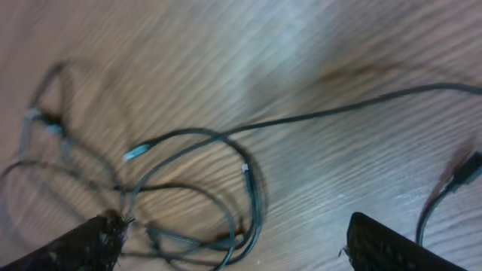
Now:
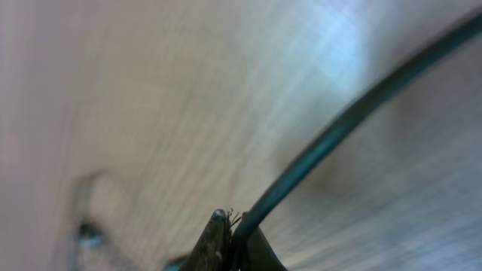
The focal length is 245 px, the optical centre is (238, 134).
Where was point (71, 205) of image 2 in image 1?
[23, 93]
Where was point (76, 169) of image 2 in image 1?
[40, 54]
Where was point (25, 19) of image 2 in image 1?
out of view
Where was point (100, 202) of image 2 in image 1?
[67, 89]
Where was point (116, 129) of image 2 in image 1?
[104, 19]
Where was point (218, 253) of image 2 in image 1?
on the gripper
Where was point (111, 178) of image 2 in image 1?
[88, 65]
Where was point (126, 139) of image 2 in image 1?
[114, 30]
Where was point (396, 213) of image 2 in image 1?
[309, 97]
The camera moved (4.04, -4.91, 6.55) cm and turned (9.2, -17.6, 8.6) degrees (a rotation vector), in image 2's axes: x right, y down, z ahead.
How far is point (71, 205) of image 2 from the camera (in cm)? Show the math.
Same point in image 1: (23, 93)
Lens distortion: small
Without the rotation = (23, 93) rotated by (-9.2, 17.6, -8.6) degrees = (131, 158)
Parallax in x = 131 - 71 = 60 px
Pixels from centre = 131 - 238 = -107 px
Depth = (focal length * move right - pixels from centre * move ahead) / parallax = (245 * 4.04 - (-107) * 6.55) / 60 = (989.8 - (-700.85)) / 60 = 1690.65 / 60 = 28.2 cm
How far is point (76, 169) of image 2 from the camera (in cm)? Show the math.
Same point in image 1: (40, 54)
Lens distortion: small
Without the rotation = (40, 54) rotated by (-9.2, 17.6, -8.6) degrees = (141, 125)
Parallax in x = 141 - 76 = 65 px
Pixels from centre = 141 - 238 = -97 px
Depth = (focal length * move right - pixels from centre * move ahead) / parallax = (245 * 4.04 - (-97) * 6.55) / 65 = (989.8 - (-635.35)) / 65 = 1625.15 / 65 = 25.0 cm
